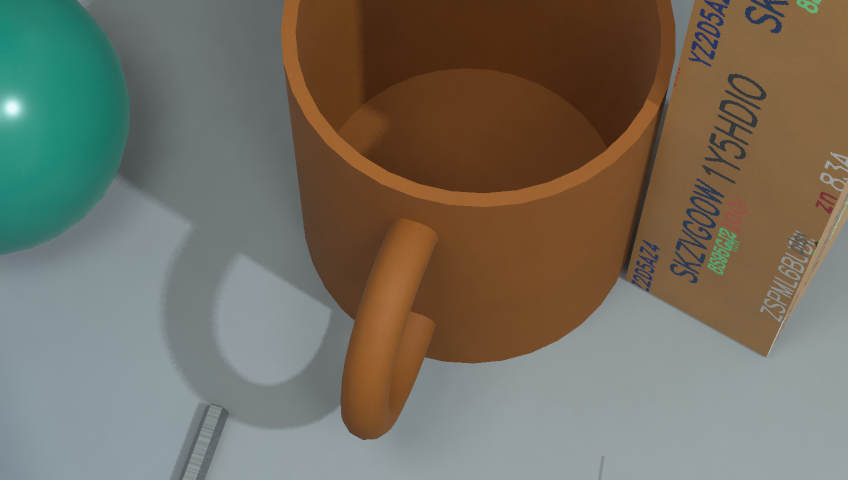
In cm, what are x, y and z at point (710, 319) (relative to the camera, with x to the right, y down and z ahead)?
(6.7, 1.9, 44.8)

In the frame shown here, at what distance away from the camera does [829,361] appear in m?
0.45

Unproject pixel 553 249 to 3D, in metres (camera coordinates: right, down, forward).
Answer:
(0.027, 0.002, 0.398)

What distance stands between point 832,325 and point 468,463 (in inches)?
3.68

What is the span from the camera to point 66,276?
1.499 feet

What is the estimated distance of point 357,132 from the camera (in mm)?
469

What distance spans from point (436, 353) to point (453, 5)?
3.23 inches

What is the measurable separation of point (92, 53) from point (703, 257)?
0.14 m

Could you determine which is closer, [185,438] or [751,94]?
[751,94]

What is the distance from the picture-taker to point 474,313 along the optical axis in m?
0.42

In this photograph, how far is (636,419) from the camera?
1.451 ft

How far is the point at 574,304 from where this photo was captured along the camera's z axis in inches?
17.15

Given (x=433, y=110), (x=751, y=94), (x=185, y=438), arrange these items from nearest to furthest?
(x=751, y=94) < (x=185, y=438) < (x=433, y=110)

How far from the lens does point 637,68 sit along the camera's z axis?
0.42 meters

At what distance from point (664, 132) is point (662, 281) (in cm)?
6.6

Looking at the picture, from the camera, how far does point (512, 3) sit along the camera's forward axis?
1.466 feet

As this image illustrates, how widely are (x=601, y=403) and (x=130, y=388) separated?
0.361 ft

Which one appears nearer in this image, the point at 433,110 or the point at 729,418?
the point at 729,418

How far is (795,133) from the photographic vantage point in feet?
1.18

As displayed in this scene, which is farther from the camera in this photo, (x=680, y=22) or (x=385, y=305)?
(x=680, y=22)

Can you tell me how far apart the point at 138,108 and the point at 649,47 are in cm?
13.9

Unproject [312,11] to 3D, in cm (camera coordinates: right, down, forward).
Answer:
(-2.4, -4.9, 40.7)

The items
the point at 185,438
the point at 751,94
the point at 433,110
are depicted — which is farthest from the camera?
the point at 433,110
